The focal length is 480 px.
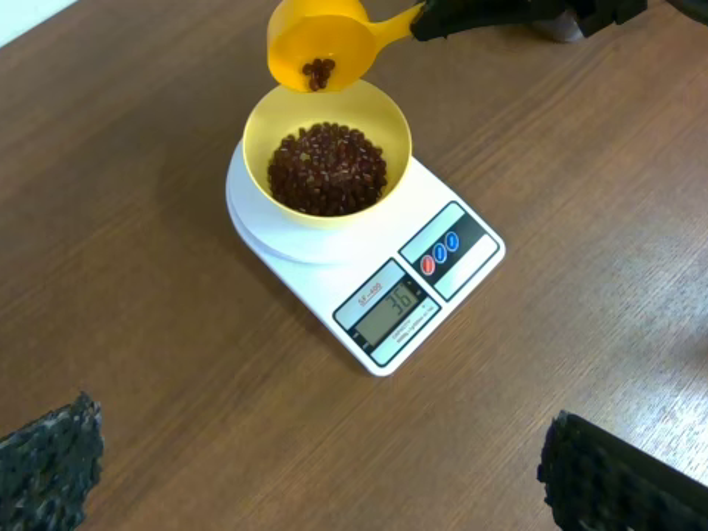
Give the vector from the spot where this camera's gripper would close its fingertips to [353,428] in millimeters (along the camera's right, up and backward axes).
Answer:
(5, -88, -262)

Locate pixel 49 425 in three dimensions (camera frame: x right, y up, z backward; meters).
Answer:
(-0.051, -0.027, -0.078)

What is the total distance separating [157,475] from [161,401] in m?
0.052

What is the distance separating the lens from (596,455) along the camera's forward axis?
0.084m

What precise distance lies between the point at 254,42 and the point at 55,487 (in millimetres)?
479

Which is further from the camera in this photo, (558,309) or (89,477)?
(558,309)

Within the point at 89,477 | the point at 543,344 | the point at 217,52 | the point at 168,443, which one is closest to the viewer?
the point at 89,477

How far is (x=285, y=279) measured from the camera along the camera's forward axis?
1.214ft

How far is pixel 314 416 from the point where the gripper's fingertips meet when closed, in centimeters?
27.6

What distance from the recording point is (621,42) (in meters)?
0.500

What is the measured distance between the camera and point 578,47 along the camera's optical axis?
49.4 centimetres

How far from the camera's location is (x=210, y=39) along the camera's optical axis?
1.554 ft

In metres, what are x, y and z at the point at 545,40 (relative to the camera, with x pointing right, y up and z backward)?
(0.194, 0.229, -0.495)

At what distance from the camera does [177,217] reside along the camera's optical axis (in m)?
0.406

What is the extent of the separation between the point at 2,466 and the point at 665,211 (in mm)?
500

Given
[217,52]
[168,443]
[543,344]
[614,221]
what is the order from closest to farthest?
[168,443] → [543,344] → [614,221] → [217,52]

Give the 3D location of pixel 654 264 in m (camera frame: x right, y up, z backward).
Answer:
(0.255, 0.001, -0.417)

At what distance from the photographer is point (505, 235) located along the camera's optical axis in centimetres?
41.8

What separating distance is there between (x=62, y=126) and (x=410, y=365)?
1.253 ft

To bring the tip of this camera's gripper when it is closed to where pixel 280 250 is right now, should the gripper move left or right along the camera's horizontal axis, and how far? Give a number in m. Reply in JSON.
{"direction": "left", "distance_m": 0.050}

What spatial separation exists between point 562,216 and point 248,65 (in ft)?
1.072

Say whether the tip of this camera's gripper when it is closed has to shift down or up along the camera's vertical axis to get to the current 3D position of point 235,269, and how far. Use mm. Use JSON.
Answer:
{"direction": "up", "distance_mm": 31}

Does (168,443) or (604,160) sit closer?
(168,443)

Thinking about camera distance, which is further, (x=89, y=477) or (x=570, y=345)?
(x=570, y=345)

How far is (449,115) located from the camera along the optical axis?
1.499ft

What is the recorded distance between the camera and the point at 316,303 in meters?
0.364

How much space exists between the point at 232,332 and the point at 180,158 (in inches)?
6.68
